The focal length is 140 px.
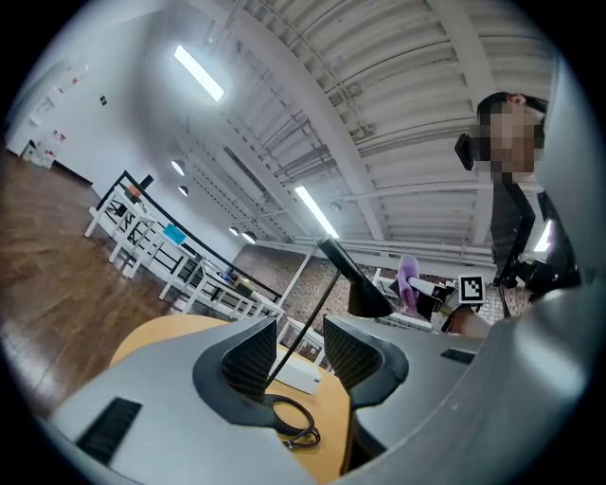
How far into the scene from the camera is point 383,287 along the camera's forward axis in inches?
80.61

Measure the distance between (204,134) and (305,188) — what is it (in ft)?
10.66

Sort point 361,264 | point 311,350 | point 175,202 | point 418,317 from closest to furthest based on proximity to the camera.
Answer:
point 418,317 → point 311,350 → point 361,264 → point 175,202

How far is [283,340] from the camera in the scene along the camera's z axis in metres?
2.74

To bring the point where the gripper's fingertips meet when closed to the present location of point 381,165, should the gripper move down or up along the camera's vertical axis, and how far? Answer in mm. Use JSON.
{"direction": "up", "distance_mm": 1081}

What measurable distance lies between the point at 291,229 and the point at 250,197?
161.3 centimetres

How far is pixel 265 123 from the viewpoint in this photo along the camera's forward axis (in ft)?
6.30

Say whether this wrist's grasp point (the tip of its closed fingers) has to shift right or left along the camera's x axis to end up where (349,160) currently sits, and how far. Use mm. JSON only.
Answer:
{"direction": "right", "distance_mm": 578}

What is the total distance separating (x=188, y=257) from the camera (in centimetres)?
159.2

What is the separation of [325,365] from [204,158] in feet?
18.46

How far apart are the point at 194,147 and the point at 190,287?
12.341 feet

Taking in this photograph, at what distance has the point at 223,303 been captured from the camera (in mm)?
2827

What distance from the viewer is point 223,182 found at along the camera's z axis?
12.253ft

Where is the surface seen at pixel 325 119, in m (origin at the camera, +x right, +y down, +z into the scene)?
(0.260, -1.310, 1.258)

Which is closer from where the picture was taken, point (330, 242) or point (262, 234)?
point (330, 242)

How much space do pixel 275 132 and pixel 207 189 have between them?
3766 millimetres

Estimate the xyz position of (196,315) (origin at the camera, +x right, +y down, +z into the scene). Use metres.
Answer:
(-0.461, 0.329, 0.508)

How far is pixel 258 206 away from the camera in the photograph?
4389 millimetres

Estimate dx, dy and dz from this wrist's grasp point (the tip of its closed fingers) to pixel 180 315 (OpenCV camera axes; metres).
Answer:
(-0.472, 0.234, 0.307)

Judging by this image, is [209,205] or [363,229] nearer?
[363,229]

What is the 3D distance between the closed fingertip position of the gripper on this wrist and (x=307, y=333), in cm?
202.5

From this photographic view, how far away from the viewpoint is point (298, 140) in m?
1.96

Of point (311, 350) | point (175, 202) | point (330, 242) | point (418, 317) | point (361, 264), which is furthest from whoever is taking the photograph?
point (175, 202)

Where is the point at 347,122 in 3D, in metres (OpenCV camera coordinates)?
(0.563, -1.459, 1.416)

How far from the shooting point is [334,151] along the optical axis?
60.17 inches

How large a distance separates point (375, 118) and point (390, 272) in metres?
2.44

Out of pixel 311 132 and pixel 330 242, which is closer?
pixel 330 242
